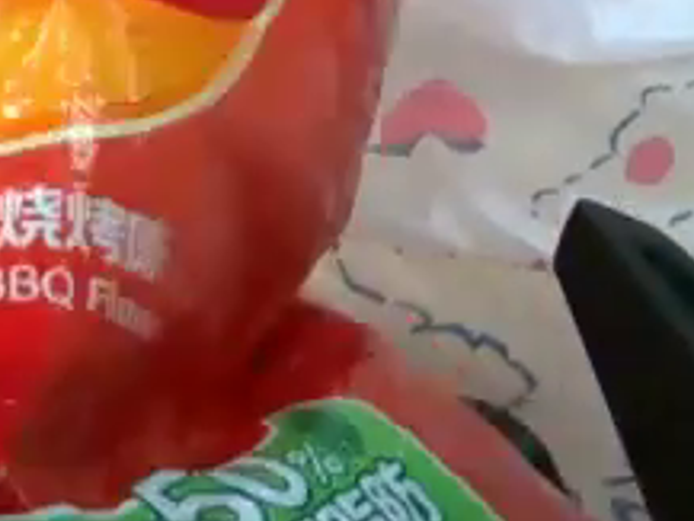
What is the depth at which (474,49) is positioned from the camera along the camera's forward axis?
0.233 metres

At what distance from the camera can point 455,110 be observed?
242mm

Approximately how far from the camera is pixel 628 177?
205mm

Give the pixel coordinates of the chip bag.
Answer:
(36, 94)

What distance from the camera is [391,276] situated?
0.245m

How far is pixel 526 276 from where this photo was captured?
8.57 inches

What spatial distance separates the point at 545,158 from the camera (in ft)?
0.741

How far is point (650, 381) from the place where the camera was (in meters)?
0.114
